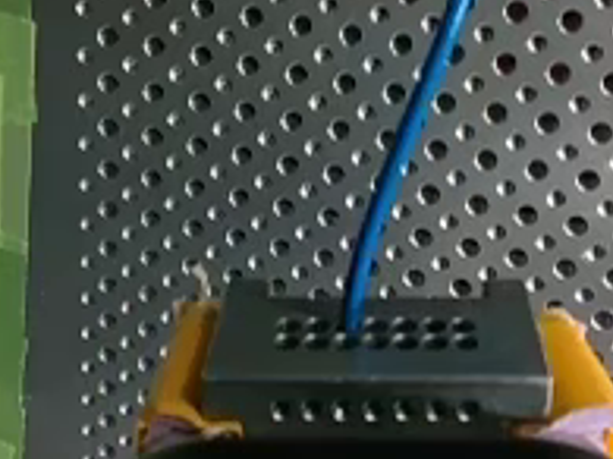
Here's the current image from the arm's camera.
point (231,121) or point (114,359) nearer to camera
Between point (231,121) and point (114,359), the one closer to the camera is point (231,121).
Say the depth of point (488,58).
Seen from the camera, point (488,58) lies at a depth of 0.351 m.
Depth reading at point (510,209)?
In this image, the depth of point (510,209) is roughly 0.376 m.
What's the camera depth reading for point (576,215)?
From the lens, point (576,215) is about 0.370 m away.
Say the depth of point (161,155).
The camera sees point (161,155) at a depth of 0.409 m.
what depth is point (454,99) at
Point (454,99) is at a depth of 0.366 m.
